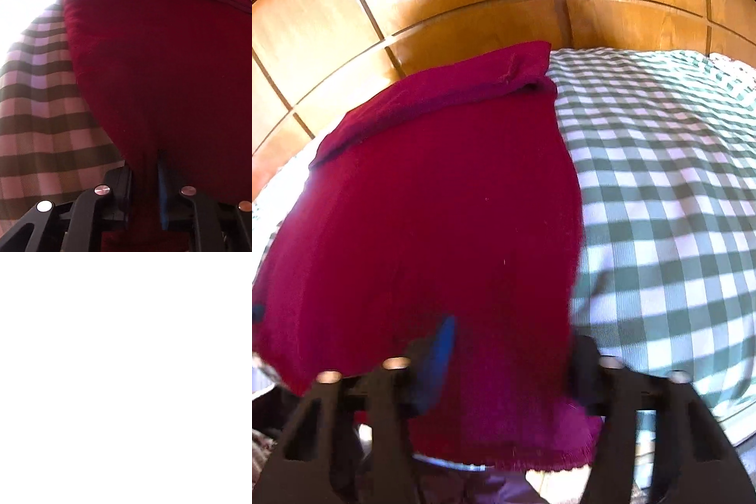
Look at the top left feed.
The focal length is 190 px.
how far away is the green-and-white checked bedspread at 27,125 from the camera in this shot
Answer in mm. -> 124
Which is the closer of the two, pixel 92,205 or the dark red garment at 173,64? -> pixel 92,205
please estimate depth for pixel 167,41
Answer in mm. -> 184
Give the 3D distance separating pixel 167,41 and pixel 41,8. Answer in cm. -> 17.2
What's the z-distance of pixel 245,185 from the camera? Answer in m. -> 0.129
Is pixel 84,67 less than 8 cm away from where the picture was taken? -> no
